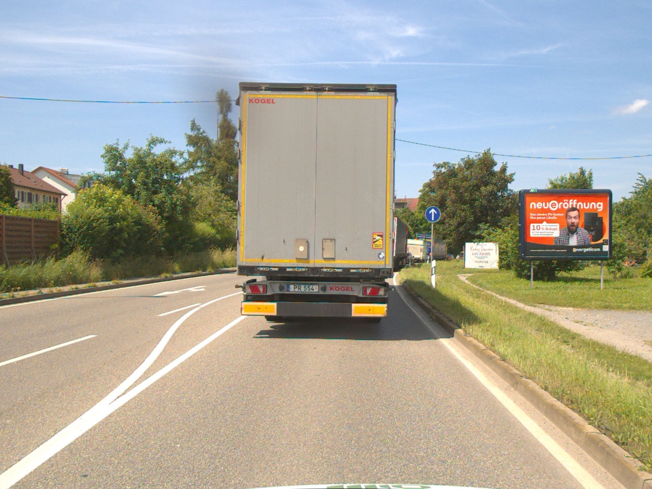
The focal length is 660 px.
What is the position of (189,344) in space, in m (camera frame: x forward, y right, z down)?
(10.01, -2.07, 1.43)

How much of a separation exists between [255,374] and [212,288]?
14883mm

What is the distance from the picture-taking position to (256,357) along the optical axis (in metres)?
8.95

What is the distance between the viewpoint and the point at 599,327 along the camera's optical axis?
623 inches

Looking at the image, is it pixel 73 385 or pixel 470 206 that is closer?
pixel 73 385

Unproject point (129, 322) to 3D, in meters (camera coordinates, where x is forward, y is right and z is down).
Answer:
(12.62, -3.72, 1.42)

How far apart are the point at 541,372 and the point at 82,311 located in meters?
10.7

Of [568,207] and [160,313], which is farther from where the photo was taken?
[568,207]

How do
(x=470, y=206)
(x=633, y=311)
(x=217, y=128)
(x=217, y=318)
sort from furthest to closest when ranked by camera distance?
1. (x=217, y=128)
2. (x=470, y=206)
3. (x=633, y=311)
4. (x=217, y=318)

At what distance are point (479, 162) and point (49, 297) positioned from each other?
127 feet

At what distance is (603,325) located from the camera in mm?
16260

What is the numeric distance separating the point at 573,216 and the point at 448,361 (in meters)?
20.8

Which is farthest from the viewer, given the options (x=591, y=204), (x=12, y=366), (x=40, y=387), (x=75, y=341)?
(x=591, y=204)

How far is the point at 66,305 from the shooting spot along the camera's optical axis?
15.9m

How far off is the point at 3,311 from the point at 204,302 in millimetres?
4757

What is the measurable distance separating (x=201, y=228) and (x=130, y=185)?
23.3 feet

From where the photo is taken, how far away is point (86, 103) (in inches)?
1786

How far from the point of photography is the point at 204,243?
126ft

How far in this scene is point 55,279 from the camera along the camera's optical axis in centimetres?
1992

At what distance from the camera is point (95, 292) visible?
19454mm

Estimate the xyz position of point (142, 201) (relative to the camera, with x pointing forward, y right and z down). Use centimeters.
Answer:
(3135, -868, -194)

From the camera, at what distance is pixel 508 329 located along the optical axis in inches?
405
